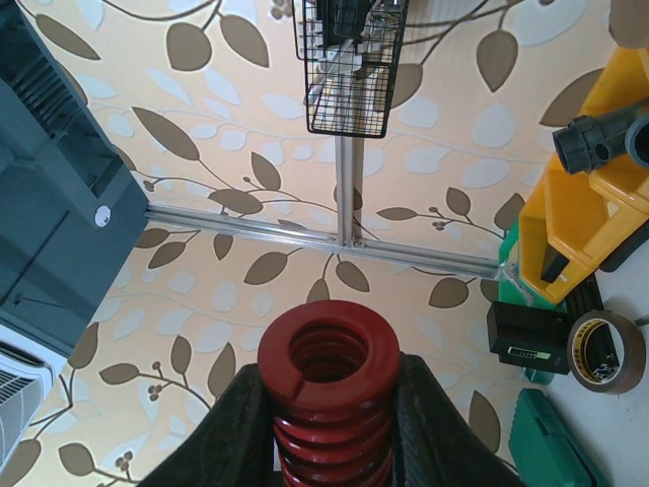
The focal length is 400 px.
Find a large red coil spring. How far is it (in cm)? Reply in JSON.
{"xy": [328, 357], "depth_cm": 10.2}
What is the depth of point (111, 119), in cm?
77.4
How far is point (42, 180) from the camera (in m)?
2.177
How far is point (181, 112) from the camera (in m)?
0.714
